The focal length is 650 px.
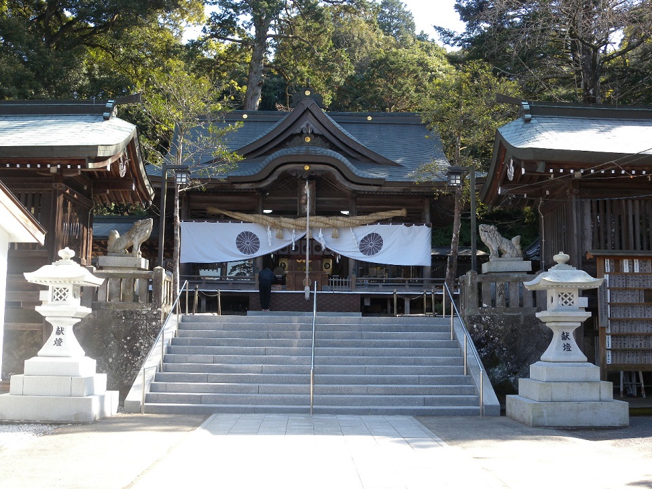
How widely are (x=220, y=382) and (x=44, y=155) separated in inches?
210

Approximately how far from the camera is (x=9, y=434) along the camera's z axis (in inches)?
299

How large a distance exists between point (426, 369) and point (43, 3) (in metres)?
24.2

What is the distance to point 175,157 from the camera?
1827 centimetres

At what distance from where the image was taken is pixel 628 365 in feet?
37.0

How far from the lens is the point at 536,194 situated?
14625 millimetres

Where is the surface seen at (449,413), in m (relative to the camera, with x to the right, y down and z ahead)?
(1.88, 2.59, 9.98)

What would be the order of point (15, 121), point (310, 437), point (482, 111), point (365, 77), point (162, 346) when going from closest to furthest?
point (310, 437)
point (162, 346)
point (15, 121)
point (482, 111)
point (365, 77)

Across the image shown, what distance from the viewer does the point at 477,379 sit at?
10.8 metres

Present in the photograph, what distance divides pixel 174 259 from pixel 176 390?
17.6ft

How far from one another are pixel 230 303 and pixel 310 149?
17.7 feet

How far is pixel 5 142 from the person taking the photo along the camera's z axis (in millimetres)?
12305

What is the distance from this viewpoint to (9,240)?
7754mm

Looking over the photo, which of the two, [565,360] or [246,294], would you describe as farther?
[246,294]

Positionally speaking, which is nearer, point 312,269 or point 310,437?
point 310,437

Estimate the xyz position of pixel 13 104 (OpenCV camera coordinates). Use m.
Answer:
(-7.04, -3.16, 14.73)

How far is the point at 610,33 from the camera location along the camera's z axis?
19.2 meters

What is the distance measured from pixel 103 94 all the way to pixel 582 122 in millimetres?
19062

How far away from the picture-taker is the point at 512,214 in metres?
25.8

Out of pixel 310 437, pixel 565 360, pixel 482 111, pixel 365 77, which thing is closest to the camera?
pixel 310 437

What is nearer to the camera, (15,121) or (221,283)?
(15,121)

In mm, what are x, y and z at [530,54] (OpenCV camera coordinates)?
(7195, -6670, 22953)

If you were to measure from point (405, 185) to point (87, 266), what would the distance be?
9074 mm
